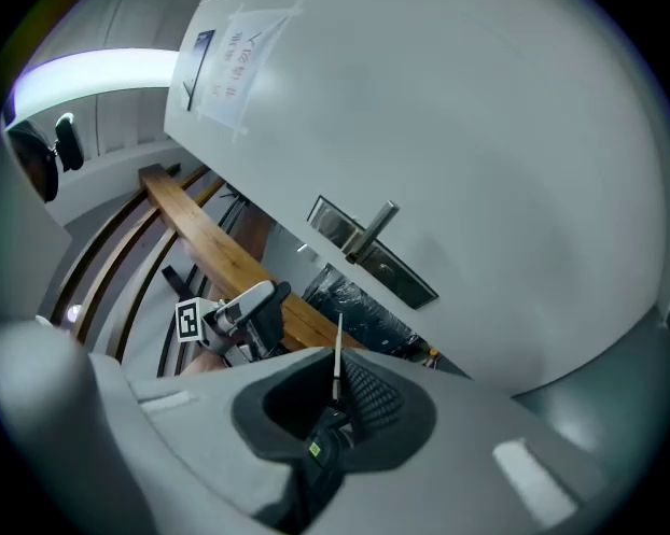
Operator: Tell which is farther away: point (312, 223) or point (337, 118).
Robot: Point (312, 223)
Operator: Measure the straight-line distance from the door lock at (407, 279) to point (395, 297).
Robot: About 6.1 centimetres
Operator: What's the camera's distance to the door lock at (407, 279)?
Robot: About 32.4 centimetres
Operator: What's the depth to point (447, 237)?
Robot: About 25.4 centimetres
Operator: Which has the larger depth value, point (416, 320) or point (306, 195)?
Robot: Point (416, 320)
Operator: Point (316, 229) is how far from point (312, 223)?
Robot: About 1.6 centimetres
